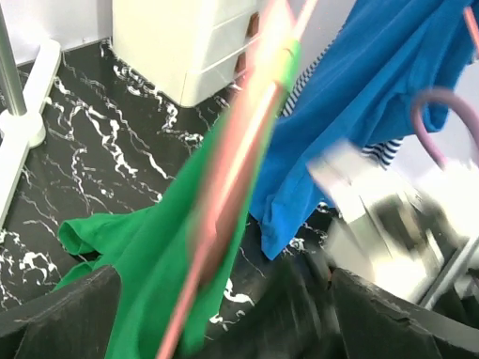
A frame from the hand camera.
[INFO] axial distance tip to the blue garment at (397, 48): 32 cm
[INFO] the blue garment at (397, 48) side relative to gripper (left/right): right
